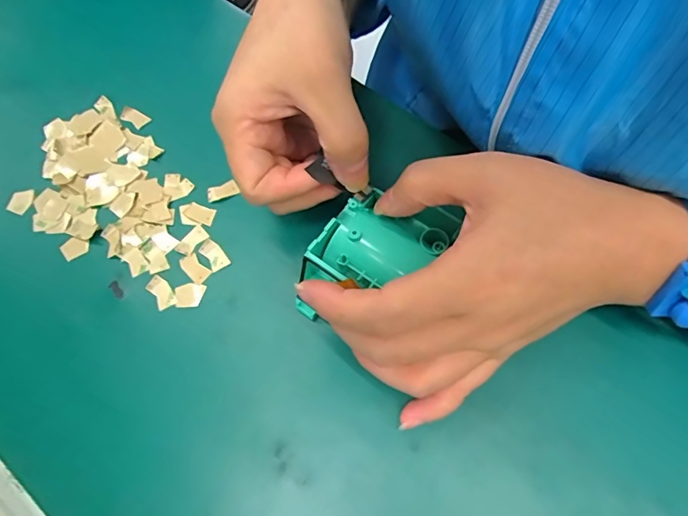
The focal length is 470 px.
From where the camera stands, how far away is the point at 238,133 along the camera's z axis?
0.749 feet

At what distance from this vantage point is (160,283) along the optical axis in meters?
0.273

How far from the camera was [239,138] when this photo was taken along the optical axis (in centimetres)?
22.9

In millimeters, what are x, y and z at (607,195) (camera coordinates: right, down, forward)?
(111, -27, 199)

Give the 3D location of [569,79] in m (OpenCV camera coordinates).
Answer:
(0.088, -0.069, 0.183)

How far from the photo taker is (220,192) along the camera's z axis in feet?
0.976

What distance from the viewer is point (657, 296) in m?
0.212

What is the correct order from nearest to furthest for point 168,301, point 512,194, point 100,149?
point 512,194
point 168,301
point 100,149

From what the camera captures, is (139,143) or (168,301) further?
(139,143)

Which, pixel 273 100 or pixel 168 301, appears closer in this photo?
pixel 273 100

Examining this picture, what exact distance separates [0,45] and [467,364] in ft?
1.433

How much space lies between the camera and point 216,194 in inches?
11.70

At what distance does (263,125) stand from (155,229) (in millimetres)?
106

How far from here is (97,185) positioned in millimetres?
303

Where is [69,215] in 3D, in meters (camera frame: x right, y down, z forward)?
(-0.171, -0.027, 0.298)

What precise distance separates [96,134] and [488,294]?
27.7 cm

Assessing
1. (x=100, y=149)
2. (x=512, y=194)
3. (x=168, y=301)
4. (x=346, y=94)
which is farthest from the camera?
(x=100, y=149)

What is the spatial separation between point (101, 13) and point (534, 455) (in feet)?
1.871

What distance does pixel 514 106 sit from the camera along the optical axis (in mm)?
202

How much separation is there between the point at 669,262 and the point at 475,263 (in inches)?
3.48

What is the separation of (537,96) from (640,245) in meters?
0.078

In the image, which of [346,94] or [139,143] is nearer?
[346,94]

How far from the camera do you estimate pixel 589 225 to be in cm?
19.7
